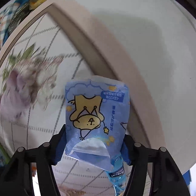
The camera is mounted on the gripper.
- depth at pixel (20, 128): 12.6 centimeters
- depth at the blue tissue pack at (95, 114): 8.1 centimeters
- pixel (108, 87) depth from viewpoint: 7.9 centimeters
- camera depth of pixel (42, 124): 12.0 centimeters
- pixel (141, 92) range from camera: 10.6 centimeters
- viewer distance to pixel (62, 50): 10.3 centimeters
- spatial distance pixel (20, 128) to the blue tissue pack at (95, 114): 15.9 centimeters
